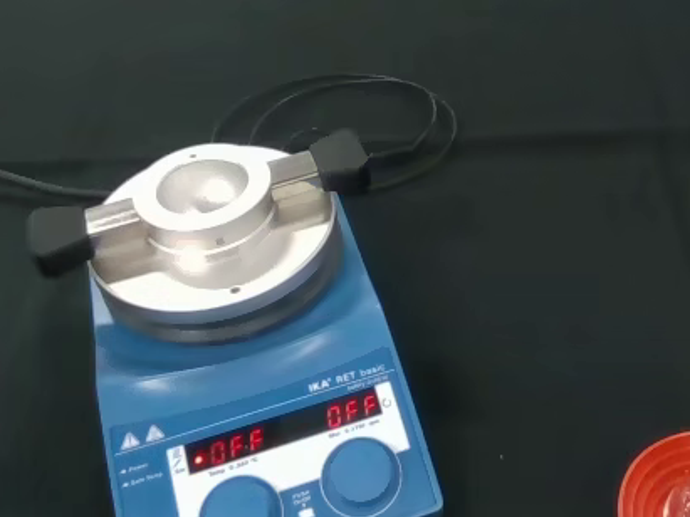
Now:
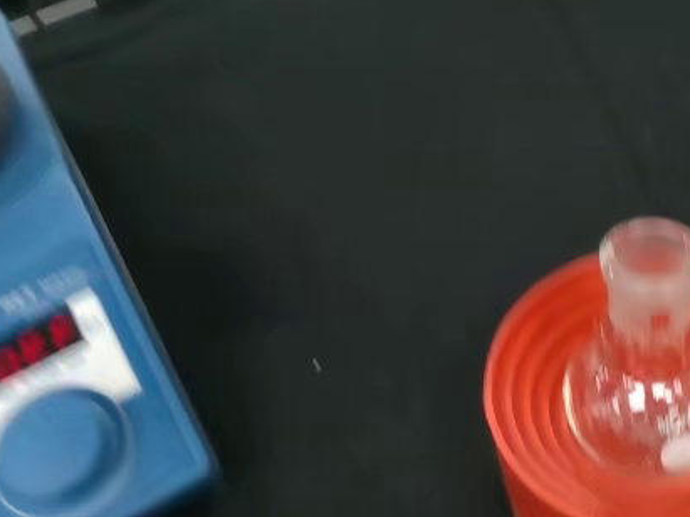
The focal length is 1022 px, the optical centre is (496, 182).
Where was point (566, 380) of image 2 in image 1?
[666, 503]
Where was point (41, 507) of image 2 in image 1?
[345, 508]
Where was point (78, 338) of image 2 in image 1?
[379, 411]
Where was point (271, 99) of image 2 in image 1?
[485, 263]
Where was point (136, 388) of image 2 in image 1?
[407, 448]
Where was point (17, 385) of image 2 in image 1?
[341, 431]
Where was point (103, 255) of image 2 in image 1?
[395, 361]
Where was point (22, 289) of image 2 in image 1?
[350, 373]
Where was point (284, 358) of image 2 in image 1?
[481, 446]
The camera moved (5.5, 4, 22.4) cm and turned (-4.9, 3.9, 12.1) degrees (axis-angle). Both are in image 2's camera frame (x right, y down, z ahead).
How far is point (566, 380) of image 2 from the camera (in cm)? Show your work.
Match in image 1: (666, 503)
Lens distortion: small
Corrected for the turn = (666, 503) rotated by (4.9, -3.9, -12.1) degrees = (645, 373)
Shift in x = 645 - 566 = 79 px
Pixels from centre = 645 - 496 = 149 px
Depth = (focal length * move right - pixels from centre * move ahead) / shift = (1022 * 5.5 - 149 * 22.4) / 79 = (5621 - 3337.6) / 79 = 2283.4 / 79 = 28.9 cm
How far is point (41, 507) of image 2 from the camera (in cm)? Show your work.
Match in image 1: (345, 508)
Lens distortion: small
Corrected for the turn = (345, 508) rotated by (4.9, -3.9, -12.1) degrees = (340, 448)
Shift in x = 340 - 41 = 299 px
Pixels from centre = 340 - 496 = -156 px
Depth = (focal length * move right - pixels from centre * move ahead) / shift = (1022 * 5.5 - (-156) * 22.4) / 299 = (5621 - (-3494.4)) / 299 = 9115.4 / 299 = 30.5 cm
